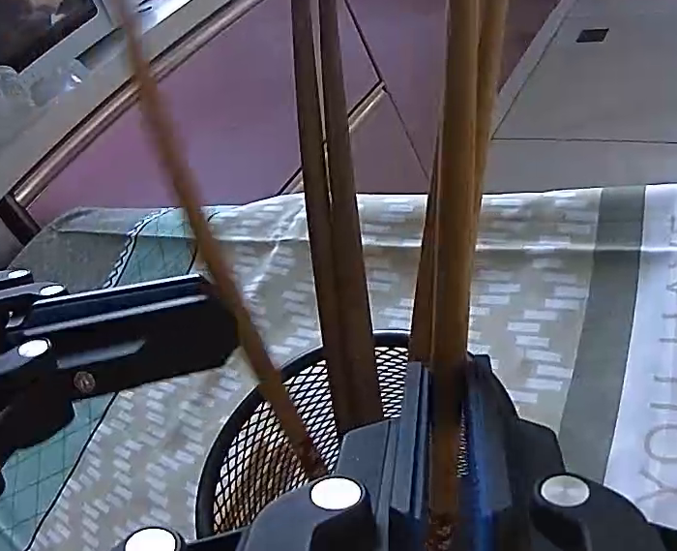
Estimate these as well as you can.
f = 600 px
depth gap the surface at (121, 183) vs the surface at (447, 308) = 64.9 cm
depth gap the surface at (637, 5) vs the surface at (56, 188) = 113.2 cm
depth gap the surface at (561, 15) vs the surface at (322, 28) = 180.4 cm
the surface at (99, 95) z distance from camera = 73.2 cm
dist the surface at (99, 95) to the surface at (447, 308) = 73.9 cm
